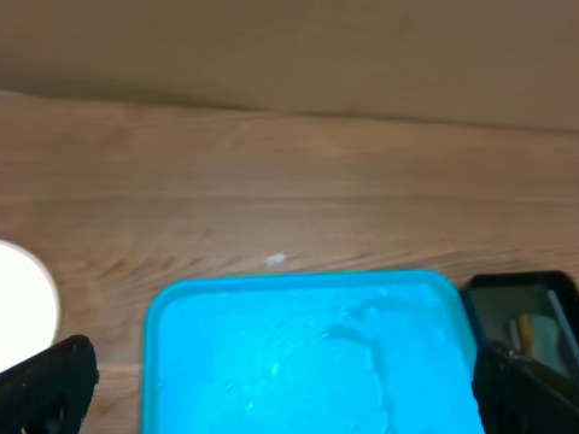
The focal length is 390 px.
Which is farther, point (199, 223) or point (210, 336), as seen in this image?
point (199, 223)

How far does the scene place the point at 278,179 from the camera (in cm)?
58.8

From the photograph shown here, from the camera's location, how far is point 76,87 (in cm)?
56.5

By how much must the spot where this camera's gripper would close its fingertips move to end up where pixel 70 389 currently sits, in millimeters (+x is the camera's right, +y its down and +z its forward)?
(-46, 3, -12)

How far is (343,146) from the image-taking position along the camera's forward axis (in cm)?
64.9

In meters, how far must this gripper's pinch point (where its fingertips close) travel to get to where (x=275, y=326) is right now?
0.397

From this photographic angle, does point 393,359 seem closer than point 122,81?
Yes

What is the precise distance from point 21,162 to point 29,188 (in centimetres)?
4.3

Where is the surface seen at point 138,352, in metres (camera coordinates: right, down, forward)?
(-0.168, 0.150, 0.430)

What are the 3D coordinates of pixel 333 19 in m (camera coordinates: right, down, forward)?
(0.057, -0.254, 0.504)

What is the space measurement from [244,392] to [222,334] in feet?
0.225

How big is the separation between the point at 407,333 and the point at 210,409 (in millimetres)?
264

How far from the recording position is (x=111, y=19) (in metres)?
0.473

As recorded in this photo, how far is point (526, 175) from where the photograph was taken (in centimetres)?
72.5

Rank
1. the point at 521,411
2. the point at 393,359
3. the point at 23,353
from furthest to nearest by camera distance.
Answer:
the point at 393,359 > the point at 23,353 > the point at 521,411

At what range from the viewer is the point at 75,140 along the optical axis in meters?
0.536

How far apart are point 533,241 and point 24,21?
0.799m

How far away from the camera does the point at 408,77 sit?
2.016 feet

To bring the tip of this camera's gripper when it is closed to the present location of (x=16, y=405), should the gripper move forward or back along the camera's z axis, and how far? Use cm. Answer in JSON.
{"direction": "back", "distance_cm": 2.8}

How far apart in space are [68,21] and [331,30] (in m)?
0.328

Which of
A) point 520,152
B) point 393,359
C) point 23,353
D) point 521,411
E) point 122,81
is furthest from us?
point 520,152

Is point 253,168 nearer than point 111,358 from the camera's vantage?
No

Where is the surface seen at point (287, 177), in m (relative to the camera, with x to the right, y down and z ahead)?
(-0.003, -0.059, 0.593)

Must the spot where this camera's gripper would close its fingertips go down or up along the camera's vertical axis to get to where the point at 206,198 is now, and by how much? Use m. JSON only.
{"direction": "up", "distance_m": 0.060}

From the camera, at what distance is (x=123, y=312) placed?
0.446 m

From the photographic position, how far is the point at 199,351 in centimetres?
44.4

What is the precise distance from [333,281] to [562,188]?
20.45 inches
